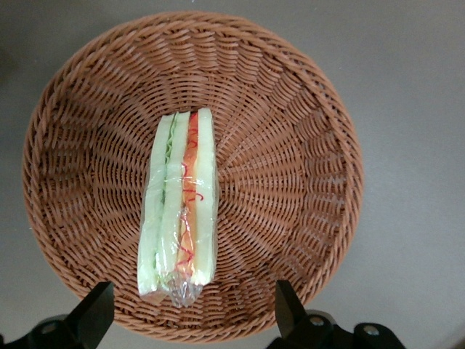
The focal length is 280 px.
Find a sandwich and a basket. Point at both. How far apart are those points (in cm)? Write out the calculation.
Sandwich: pixel (180, 205), depth ≈ 19.6 cm
Basket: pixel (290, 182), depth ≈ 28.1 cm
Difference in the image plane ≈ 9.5 cm
Depth difference = 28.1 - 19.6 = 8.5 cm
Total distance = √(difference in the image plane² + depth difference²) = √(9.5² + 8.5²) = 12.7 cm
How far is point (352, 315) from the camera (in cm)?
32.7
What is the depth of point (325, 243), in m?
0.259
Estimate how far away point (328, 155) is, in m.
0.251
